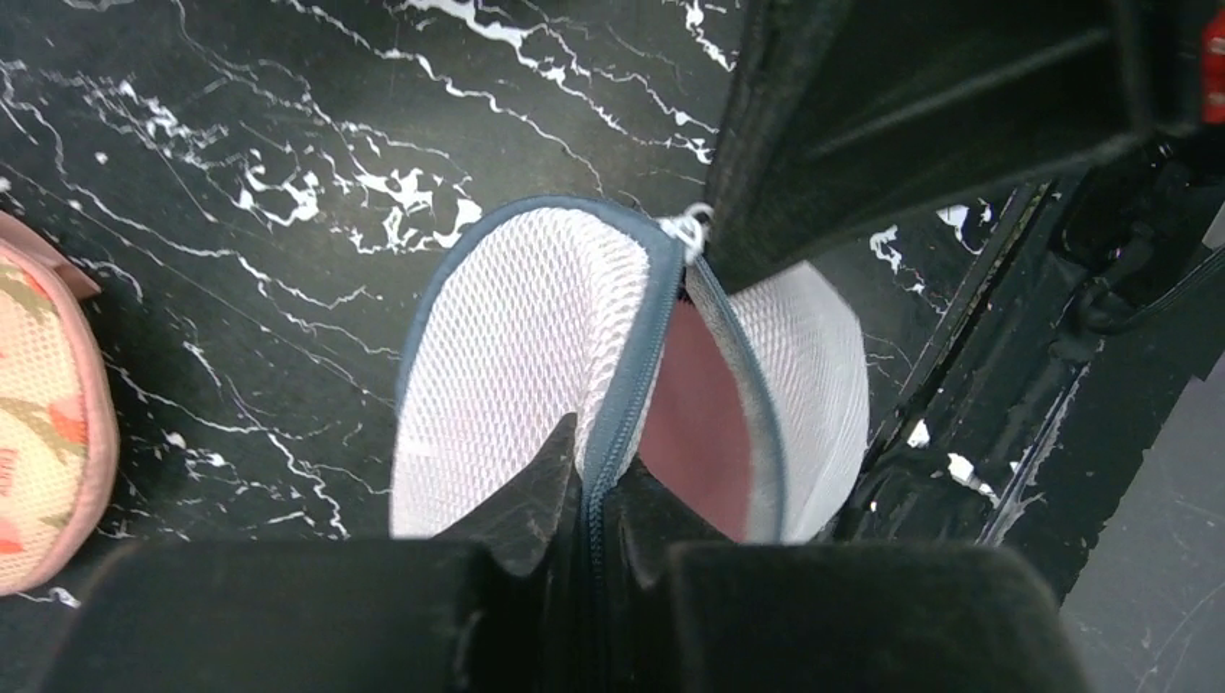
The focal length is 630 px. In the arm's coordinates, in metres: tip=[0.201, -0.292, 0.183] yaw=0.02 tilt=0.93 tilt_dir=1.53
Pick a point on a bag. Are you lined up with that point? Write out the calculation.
Bag: at (57, 415)
Going straight down, the gripper lands at: (571, 405)
Gap right in the image ≈ -0.215 m
Gap up in the image ≈ -0.003 m
Image right, in the arm's axes = (cos(yaw), sin(yaw)) = (cos(0.02), sin(0.02)) = (1.000, 0.020)
Image up, in the arm's axes = (-sin(yaw), cos(yaw)) = (-0.020, 1.000)
Move = gap right × image right + gap up × image up = -0.215 × (1.000, 0.020) + (-0.003) × (-0.020, 1.000) = (-0.215, -0.007) m
Goal = tip + move = (0.201, -0.292) + (-0.215, -0.007) = (-0.014, -0.299) m
Distance to move = √((-0.215)² + (-0.007)²) = 0.215 m
Lined up (within 0.02 m)? 0.215 ≥ 0.02, so no
